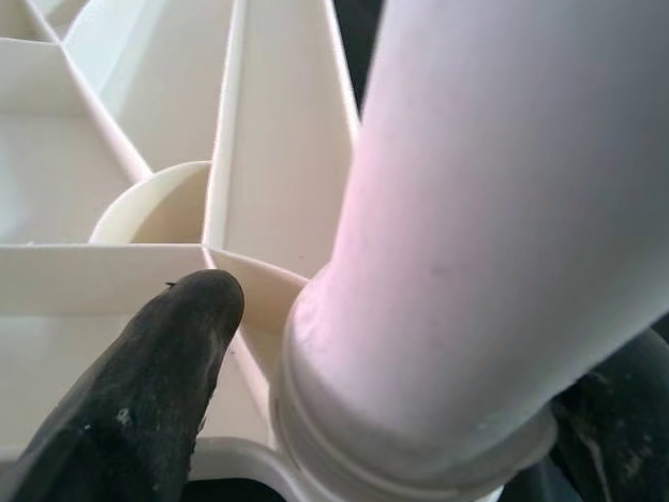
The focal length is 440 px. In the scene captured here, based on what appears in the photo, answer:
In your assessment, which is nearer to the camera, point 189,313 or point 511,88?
point 511,88

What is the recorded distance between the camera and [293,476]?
7.2cm

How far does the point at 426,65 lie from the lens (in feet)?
0.208

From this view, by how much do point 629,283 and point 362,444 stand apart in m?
0.046

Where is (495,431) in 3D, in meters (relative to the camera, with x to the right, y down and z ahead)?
(0.025, 0.028, 0.067)

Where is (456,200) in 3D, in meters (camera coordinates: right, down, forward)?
(0.017, -0.007, 0.061)

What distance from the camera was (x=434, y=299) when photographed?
0.218 ft

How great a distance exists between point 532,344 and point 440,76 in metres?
0.042

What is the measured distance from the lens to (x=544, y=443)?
2.69 inches

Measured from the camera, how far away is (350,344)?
6.4cm

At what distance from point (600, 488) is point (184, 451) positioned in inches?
2.34

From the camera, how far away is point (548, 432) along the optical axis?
69mm

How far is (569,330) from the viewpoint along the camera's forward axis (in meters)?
0.065

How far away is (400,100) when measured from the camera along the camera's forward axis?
6.9 centimetres

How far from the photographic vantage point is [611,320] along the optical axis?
6.5cm

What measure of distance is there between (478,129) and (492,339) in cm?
3.1

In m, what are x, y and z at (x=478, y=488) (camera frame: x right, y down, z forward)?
(0.022, 0.036, 0.065)

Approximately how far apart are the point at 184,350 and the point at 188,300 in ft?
0.039
